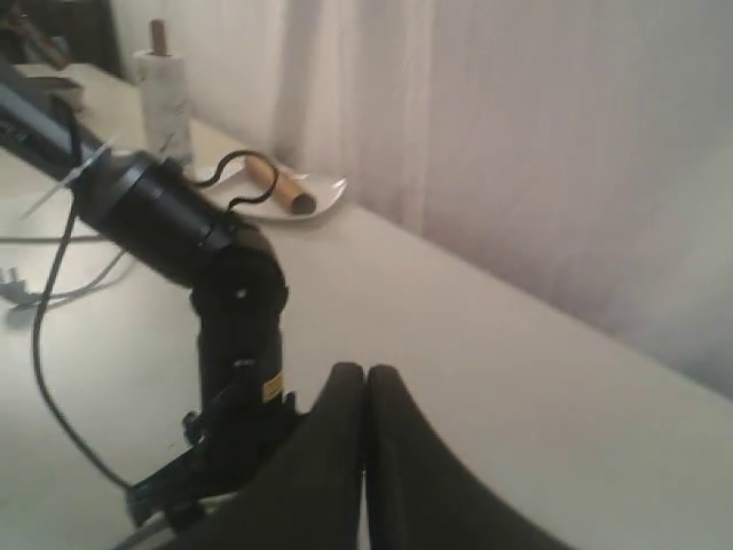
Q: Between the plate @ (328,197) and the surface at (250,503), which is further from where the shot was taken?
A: the plate @ (328,197)
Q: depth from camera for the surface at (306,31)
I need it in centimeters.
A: Roughly 96.2 centimeters.
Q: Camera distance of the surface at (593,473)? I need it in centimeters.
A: Close to 50.3 centimeters.
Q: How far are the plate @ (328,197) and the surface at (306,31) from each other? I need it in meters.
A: Estimated: 0.286 meters.
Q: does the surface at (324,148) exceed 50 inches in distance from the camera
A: no
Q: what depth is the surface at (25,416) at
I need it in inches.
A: Somewhere near 19.4 inches.
